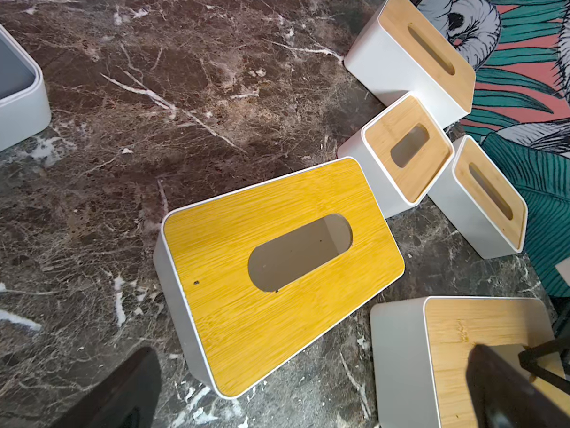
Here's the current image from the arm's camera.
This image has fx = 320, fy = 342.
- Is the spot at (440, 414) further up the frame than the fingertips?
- No.
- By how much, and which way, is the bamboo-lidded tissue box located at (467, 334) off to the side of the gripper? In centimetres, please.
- The sideways correction needed to align the end effector with the bamboo-lidded tissue box located at (467, 334) is 16.6 cm right.
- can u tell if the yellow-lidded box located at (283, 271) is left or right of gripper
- From the hand's current position, the yellow-lidded box located at (283, 271) is to the left.
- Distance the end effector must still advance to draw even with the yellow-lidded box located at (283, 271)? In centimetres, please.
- Measured along the approach axis, the fingertips are short of the yellow-lidded box located at (283, 271) by 13.3 cm.
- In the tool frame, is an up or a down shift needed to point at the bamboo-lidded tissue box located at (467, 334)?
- In the gripper frame, the vertical direction toward the bamboo-lidded tissue box located at (467, 334) is down.
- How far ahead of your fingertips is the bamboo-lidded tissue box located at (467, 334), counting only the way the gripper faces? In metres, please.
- Along the tool axis, the bamboo-lidded tissue box located at (467, 334) sits beyond the tool tip by 0.167 m.
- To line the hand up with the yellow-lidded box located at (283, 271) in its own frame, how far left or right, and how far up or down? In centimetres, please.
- The alignment correction needed for the yellow-lidded box located at (283, 271) in the gripper's frame is 2.2 cm left and 8.4 cm down.
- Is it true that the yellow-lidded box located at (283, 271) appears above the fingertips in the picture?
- Yes.
